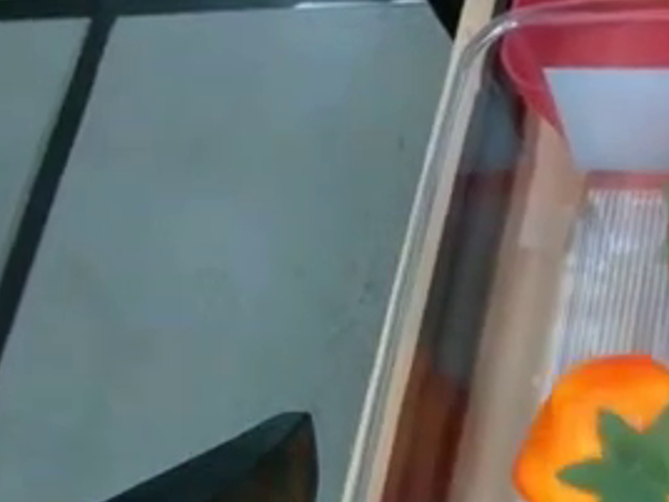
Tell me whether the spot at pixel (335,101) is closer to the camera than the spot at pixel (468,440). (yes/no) no
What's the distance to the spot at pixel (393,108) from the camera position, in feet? 4.9 ft
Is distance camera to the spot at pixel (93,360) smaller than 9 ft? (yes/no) yes
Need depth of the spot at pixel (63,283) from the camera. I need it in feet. 5.6 ft
